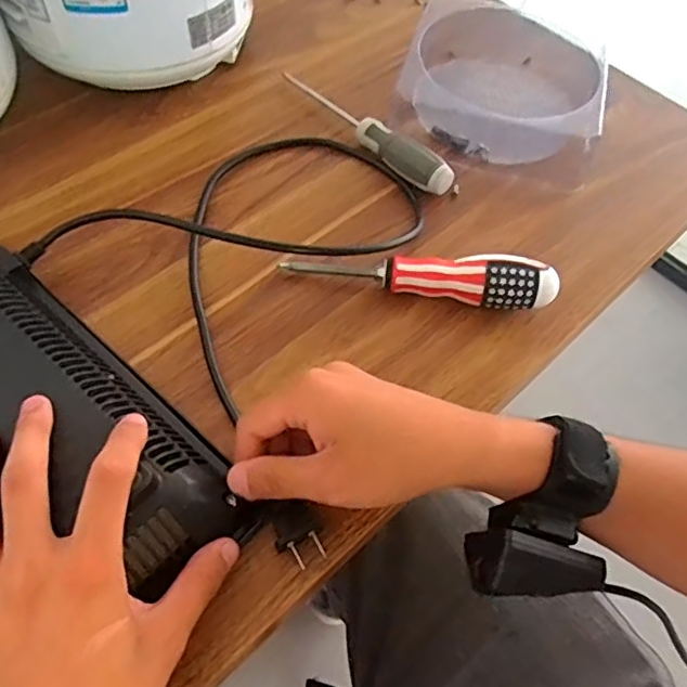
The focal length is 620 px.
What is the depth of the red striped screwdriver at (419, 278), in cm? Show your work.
Edges: (285, 271), (558, 272)
Real size parallel to the image plane ≈ 18.5 cm
Apparent size = √((558 − 285)² + (272 − 271)²) = 273 px
Depth = focal length × real size / apparent size = 620 × 18.5 / 273 = 42.0 cm
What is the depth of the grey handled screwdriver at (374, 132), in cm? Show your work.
Edges: (283, 73), (452, 187)
Real size parallel to the image plane ≈ 16.7 cm
Apparent size = √((452 − 283)² + (187 − 73)²) = 204 px
Depth = focal length × real size / apparent size = 620 × 16.7 / 204 = 50.8 cm
